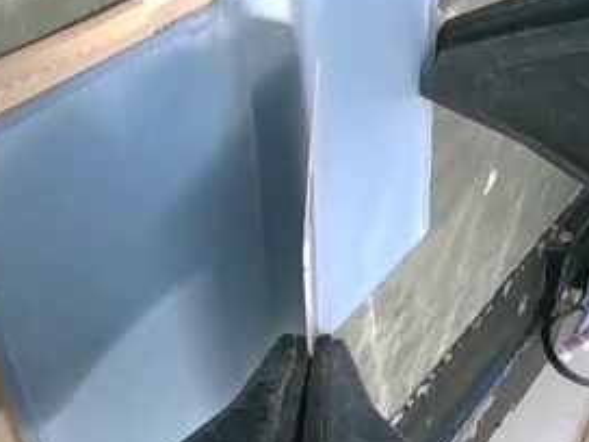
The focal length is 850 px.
sensor-to-point (x=408, y=293) distance	11.5 in
point (x=200, y=263) vs point (x=321, y=367) farther	point (x=200, y=263)
sensor-to-point (x=159, y=217) distance	5.9 in
